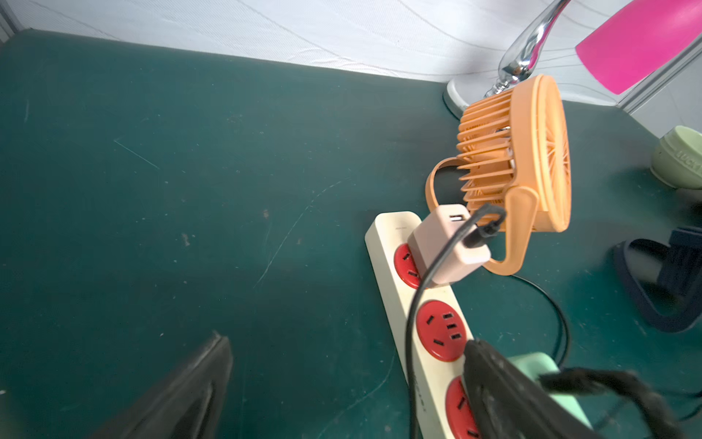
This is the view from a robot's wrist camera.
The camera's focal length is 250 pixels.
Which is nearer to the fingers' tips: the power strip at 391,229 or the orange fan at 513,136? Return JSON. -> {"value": "power strip"}
